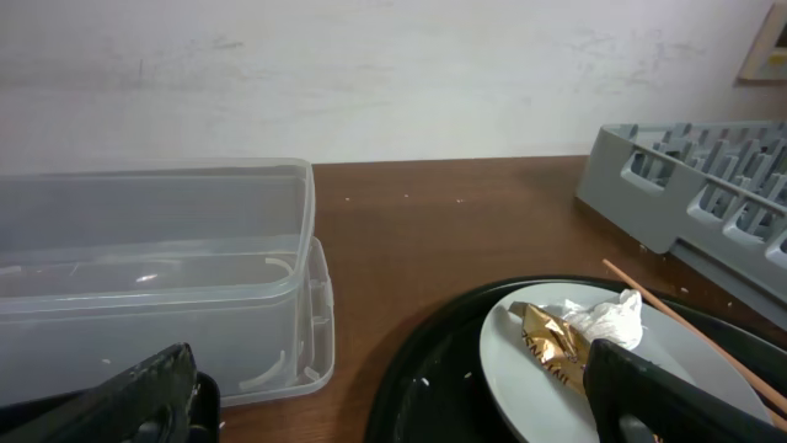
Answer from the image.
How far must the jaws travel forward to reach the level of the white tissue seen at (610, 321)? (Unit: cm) 16.8
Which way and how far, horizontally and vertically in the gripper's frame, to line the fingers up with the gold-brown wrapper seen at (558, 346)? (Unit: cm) right 12.6, then down 14.6
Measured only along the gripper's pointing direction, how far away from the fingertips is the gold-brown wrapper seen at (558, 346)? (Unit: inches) 6.3
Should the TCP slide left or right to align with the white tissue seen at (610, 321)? right
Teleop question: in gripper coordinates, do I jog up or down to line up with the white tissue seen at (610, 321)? down
